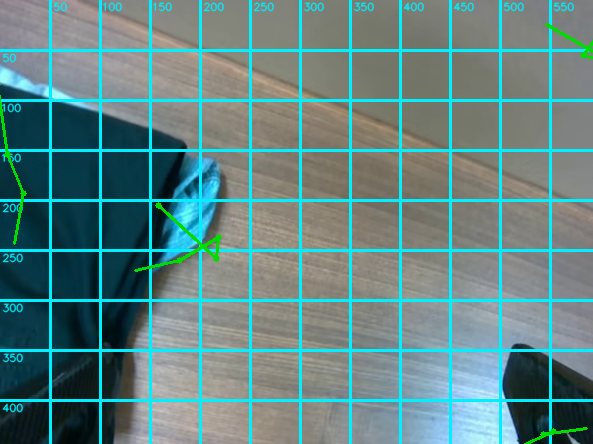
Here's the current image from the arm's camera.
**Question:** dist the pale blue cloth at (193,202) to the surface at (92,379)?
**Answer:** 240 mm

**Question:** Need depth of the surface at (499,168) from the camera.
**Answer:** 452 mm

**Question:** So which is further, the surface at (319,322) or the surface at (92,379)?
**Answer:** the surface at (319,322)

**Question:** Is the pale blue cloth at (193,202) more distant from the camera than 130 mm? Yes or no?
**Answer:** yes

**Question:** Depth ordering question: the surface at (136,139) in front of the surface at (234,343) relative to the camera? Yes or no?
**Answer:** yes

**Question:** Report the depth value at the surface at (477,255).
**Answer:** 421 mm

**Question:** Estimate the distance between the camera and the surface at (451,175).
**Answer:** 437 mm

